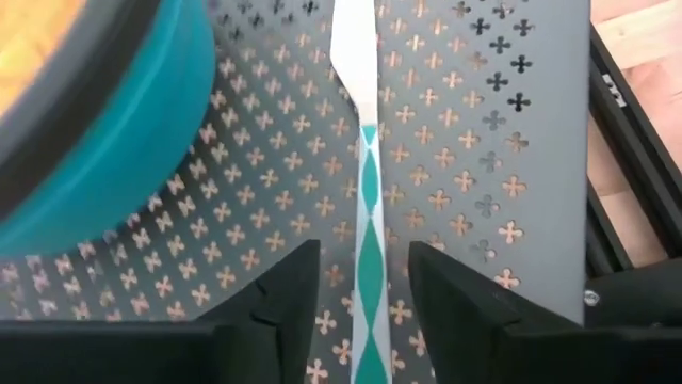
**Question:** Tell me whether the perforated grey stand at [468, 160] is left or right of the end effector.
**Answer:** Right

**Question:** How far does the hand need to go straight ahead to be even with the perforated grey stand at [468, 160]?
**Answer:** 2.5 cm

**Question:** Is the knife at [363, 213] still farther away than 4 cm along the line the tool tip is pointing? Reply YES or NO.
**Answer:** NO

